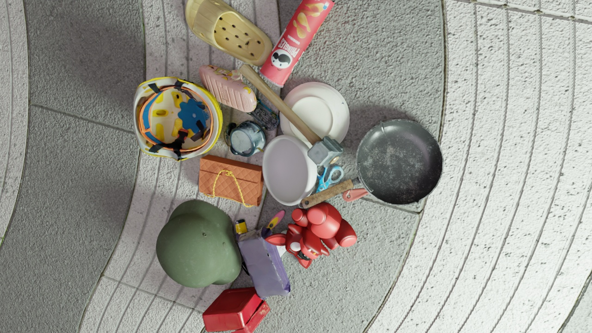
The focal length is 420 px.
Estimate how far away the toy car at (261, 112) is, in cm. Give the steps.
Endpoints: (257, 98), (275, 129)
Real span ≈ 9.2 cm
Apparent span = √((275 - 257)² + (129 - 98)²) = 36 px
Depth = focal length · real span / apparent span = 420 · 9.2 / 36 = 107.3 cm
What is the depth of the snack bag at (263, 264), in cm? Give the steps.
Endpoints: (251, 231), (276, 295)
Real span ≈ 18.9 cm
Apparent span = √((276 - 251)² + (295 - 231)²) = 69 px
Depth = focal length · real span / apparent span = 420 · 18.9 / 69 = 115.0 cm
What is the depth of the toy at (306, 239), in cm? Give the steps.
Endpoints: (269, 242), (336, 208)
Real span ≈ 19.5 cm
Apparent span = √((336 - 269)² + (242 - 208)²) = 75 px
Depth = focal length · real span / apparent span = 420 · 19.5 / 75 = 109.2 cm
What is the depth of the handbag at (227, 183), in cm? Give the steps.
Endpoints: (198, 174), (263, 189)
Real span ≈ 17.8 cm
Apparent span = √((263 - 198)² + (189 - 174)²) = 67 px
Depth = focal length · real span / apparent span = 420 · 17.8 / 67 = 111.6 cm
